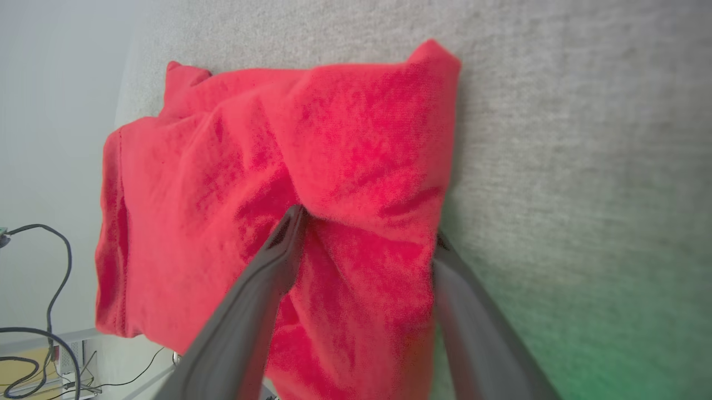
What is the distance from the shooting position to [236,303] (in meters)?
0.068

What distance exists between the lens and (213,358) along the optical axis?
0.058 meters

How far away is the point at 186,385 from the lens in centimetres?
5.2

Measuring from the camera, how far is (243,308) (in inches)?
2.70
